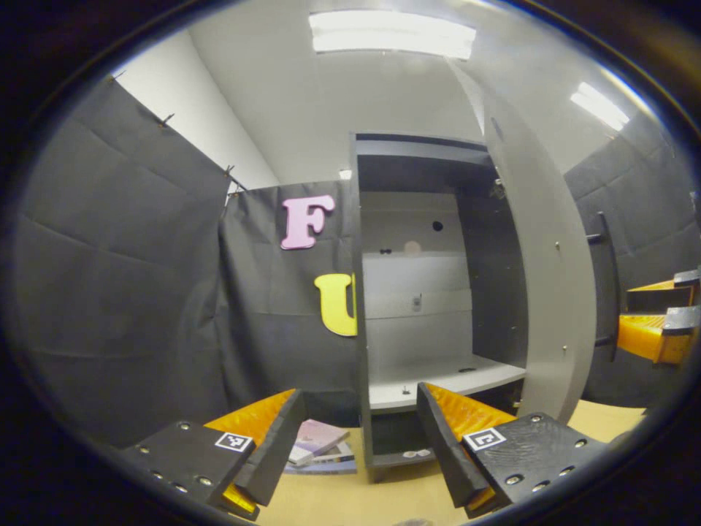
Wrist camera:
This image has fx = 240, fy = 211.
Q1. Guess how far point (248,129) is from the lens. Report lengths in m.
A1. 1.579 m

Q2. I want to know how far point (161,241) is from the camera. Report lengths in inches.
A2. 23.7 in

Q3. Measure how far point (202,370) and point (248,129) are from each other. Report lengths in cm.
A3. 205.2 cm

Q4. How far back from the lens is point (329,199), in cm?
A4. 103.1 cm

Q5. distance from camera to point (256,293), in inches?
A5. 33.7 in

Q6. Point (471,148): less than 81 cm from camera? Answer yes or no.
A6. yes

